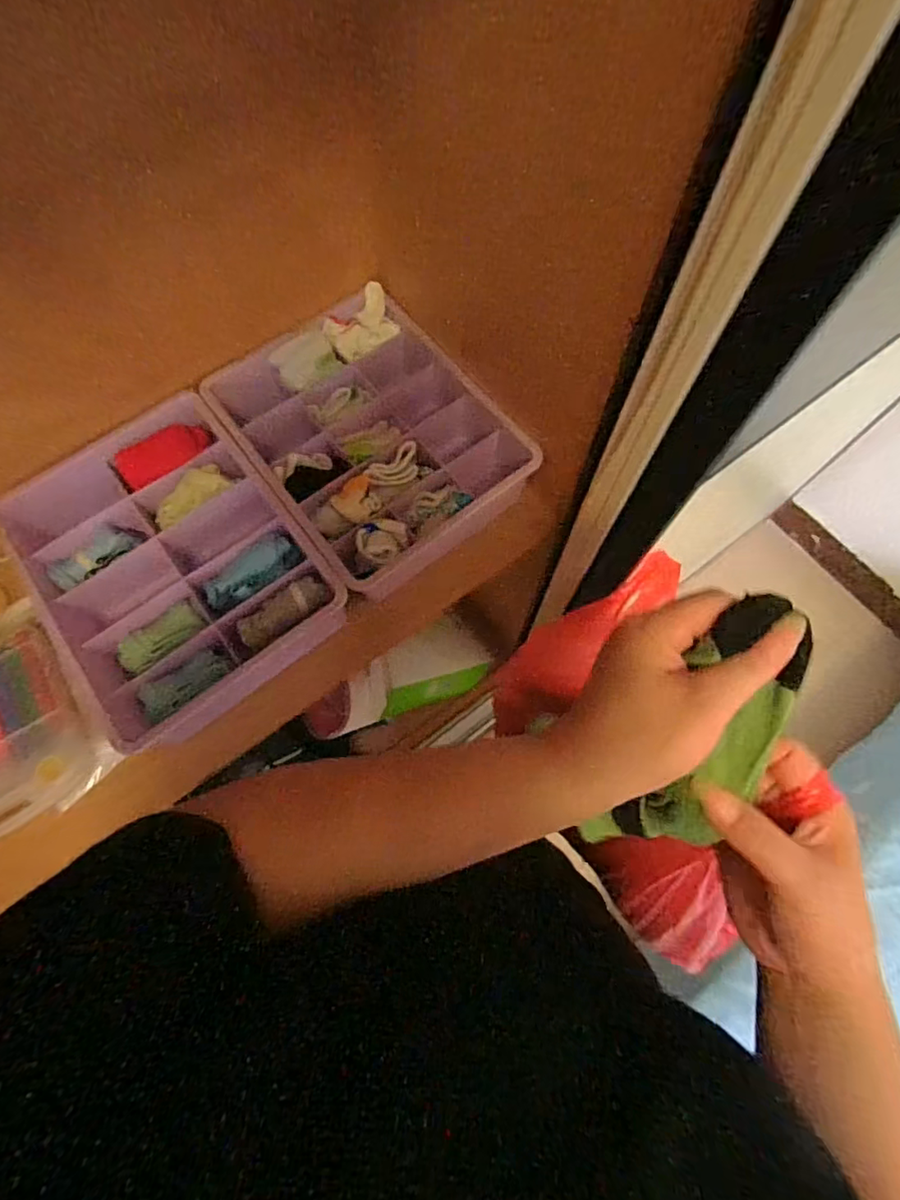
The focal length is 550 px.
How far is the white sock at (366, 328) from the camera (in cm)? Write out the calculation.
Edges: (324, 336), (386, 297)
Physical size ≈ 8.5 cm
Apparent size = sqrt((386 - 324)^2 + (336 - 297)^2) = 73 px
Distance from the camera = focal length * physical size / apparent size = 550 * 8.5 / 73 = 64.0 cm
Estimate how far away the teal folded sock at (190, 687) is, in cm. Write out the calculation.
Edges: (140, 709), (230, 656)
Physical size ≈ 9.9 cm
Apparent size = sqrt((230 - 140)^2 + (709 - 656)^2) = 104 px
Distance from the camera = focal length * physical size / apparent size = 550 * 9.9 / 104 = 52.4 cm
